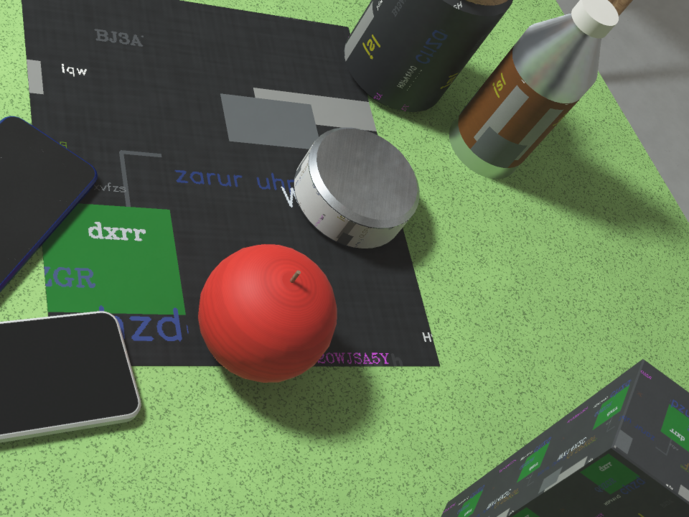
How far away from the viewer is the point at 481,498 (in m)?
0.630

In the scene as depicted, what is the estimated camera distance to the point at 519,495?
57.5cm

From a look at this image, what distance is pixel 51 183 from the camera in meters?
0.683

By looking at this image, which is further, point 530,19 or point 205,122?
point 530,19

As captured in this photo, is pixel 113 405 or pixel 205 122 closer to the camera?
pixel 113 405

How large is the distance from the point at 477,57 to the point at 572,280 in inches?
8.68

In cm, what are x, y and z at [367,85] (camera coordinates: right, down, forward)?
(1.7, -13.3, 84.6)

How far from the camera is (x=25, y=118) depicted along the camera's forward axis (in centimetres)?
71.2

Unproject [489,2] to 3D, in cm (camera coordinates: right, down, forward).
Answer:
(10.1, -17.9, 77.3)

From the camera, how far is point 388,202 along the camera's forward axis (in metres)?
0.757

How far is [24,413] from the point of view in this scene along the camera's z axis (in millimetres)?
597

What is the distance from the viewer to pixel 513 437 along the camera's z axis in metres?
0.741

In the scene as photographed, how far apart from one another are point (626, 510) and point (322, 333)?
20.1cm

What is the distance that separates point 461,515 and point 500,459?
9.2 centimetres

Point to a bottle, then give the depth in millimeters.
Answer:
(532, 90), 793 millimeters

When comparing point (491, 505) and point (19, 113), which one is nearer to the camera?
point (491, 505)

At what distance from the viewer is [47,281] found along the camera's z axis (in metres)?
0.655

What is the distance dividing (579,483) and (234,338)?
21.0 centimetres
